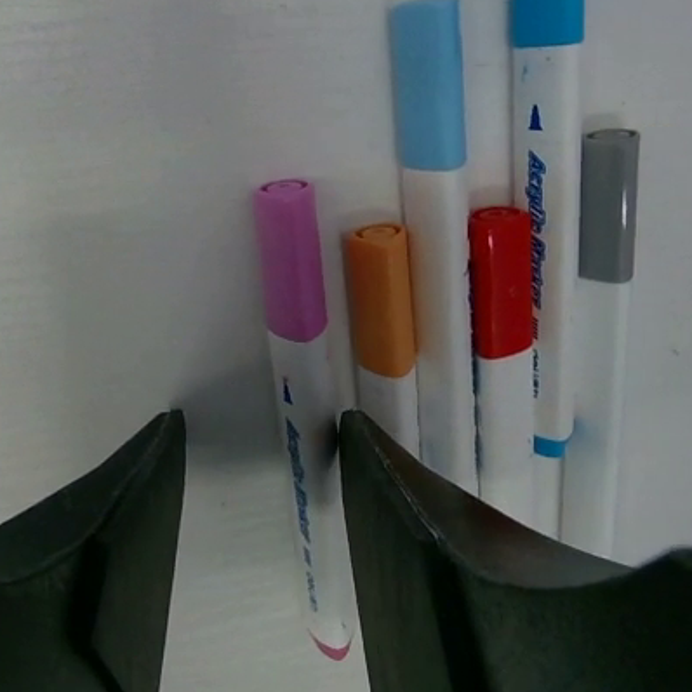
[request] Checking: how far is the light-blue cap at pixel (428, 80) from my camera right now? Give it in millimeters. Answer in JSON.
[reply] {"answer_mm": 126}
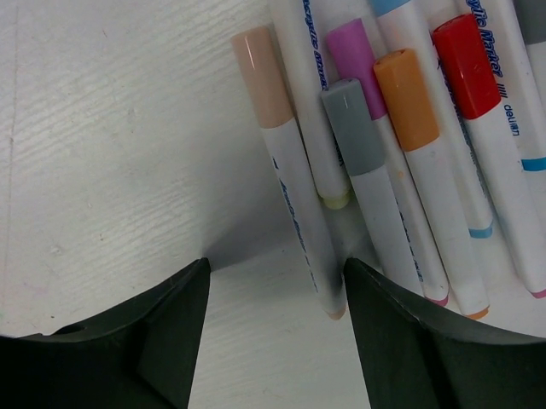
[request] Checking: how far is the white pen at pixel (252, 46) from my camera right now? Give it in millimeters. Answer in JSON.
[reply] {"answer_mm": 109}
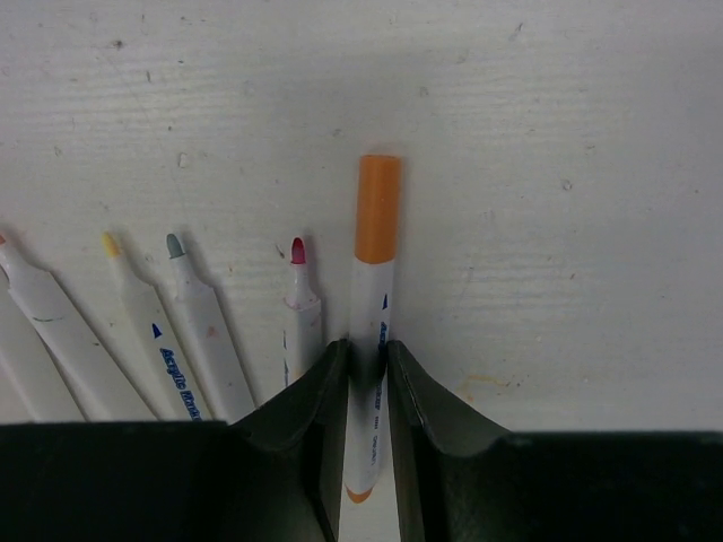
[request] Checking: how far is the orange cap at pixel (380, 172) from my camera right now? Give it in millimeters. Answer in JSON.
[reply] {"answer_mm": 123}
